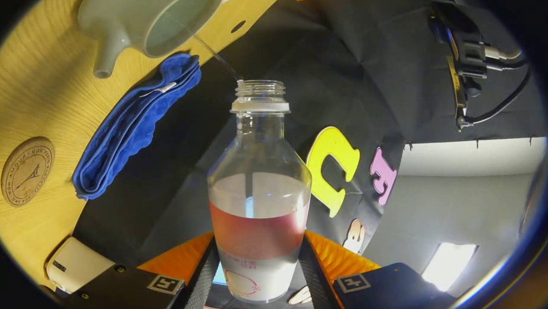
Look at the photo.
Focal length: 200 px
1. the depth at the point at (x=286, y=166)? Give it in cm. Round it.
9 centimeters
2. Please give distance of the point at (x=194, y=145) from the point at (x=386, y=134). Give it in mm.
959 millimeters
